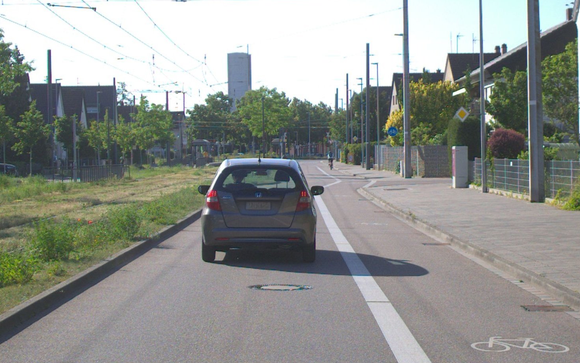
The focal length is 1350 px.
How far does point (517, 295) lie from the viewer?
15449mm

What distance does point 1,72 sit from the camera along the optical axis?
49239 mm

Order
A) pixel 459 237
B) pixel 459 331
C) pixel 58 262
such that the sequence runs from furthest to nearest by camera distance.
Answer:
1. pixel 459 237
2. pixel 58 262
3. pixel 459 331

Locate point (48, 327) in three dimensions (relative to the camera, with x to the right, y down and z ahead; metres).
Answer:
(-2.15, 1.29, 12.10)

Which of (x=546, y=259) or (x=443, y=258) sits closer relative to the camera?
(x=546, y=259)

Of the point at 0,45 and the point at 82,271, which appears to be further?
the point at 0,45

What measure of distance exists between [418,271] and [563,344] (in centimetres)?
736

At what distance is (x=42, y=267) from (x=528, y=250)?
27.8 ft

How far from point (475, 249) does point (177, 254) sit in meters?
5.09

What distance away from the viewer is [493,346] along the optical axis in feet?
36.6

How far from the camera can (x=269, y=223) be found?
18630mm

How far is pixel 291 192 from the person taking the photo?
20.0m

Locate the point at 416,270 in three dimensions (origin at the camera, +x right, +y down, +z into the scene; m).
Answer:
(1.75, 1.23, 18.77)

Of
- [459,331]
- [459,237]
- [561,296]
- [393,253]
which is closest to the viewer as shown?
[459,331]

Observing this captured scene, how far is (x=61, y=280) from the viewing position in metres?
15.5

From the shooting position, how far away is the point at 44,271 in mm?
16862

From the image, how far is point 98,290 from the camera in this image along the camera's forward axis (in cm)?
1547

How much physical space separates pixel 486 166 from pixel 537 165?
37.8 ft

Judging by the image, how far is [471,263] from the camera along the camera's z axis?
20259 mm

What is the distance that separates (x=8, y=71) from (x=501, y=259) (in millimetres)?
32183

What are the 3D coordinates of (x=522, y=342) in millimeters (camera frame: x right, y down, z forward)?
(1961, 1348, 11431)

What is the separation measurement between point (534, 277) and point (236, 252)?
14.8ft

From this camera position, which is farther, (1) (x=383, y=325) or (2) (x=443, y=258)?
(2) (x=443, y=258)
